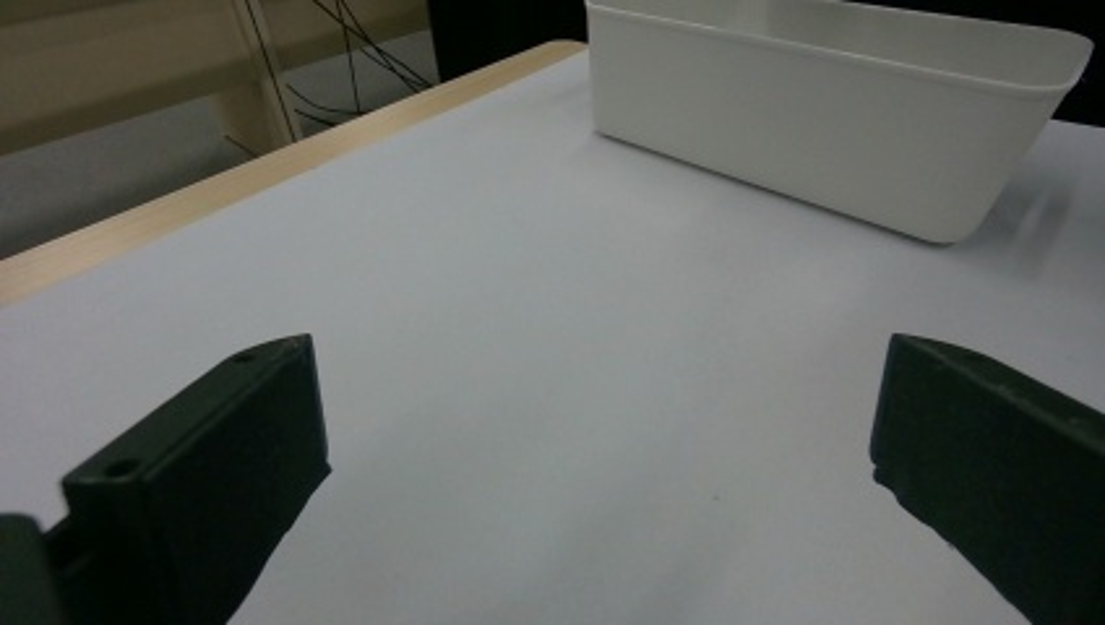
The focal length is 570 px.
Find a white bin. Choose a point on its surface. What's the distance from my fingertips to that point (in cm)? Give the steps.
Where the fingertips would meet: at (604, 345), depth ~ 11.2 cm
White bin: at (871, 110), depth ~ 30.2 cm
Ahead = object depth - fingertip depth = 30.2 - 11.2 = 19.0 cm
Right of the fingertips ~ 16.3 cm
Down from the fingertips ~ -11.5 cm
Distance = sqrt(ahead**2 + right**2 + down**2) = sqrt(19.0**2 + 16.3**2 + (-11.5)**2) = 27.5 cm
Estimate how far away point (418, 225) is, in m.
0.36
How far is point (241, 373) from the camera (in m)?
0.07
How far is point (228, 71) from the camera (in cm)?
147.2
